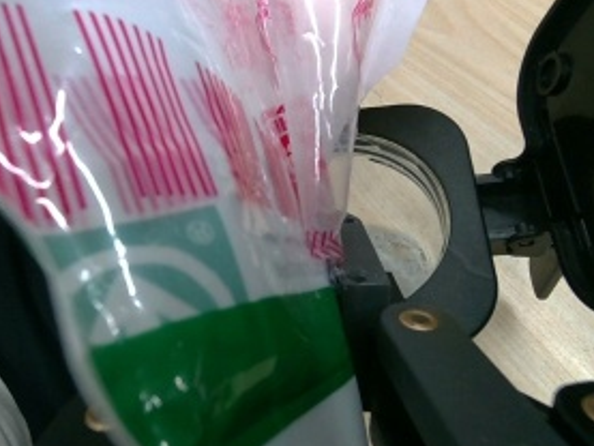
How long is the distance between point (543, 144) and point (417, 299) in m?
0.05

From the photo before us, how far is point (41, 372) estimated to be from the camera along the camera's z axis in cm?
28.8

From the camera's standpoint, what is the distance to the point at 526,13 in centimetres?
26.4

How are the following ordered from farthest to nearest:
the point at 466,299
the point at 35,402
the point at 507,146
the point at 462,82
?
the point at 35,402
the point at 462,82
the point at 507,146
the point at 466,299

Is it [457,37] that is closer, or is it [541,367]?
[541,367]

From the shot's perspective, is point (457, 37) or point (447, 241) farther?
point (457, 37)

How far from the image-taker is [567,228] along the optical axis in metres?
0.11

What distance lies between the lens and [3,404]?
0.27 m

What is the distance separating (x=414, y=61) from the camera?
0.857 feet

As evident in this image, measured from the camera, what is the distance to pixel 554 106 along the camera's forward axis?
12.0 centimetres

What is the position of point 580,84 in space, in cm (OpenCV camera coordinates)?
(6.6, -3.2, 11.1)

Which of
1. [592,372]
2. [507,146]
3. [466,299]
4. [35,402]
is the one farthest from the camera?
[35,402]

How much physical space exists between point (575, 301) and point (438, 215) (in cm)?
9.8

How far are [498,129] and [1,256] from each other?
334 mm

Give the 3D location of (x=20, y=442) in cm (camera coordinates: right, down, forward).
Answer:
(-16.0, 12.7, 25.9)

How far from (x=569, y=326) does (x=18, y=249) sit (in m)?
0.34

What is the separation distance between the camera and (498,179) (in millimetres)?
130

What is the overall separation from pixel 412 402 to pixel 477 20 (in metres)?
0.26

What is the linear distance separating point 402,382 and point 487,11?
266 millimetres

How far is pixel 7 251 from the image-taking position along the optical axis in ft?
1.07

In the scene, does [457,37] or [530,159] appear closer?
[530,159]

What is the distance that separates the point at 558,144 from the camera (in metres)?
0.12

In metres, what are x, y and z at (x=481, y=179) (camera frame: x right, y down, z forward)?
(0.051, -0.012, 0.131)
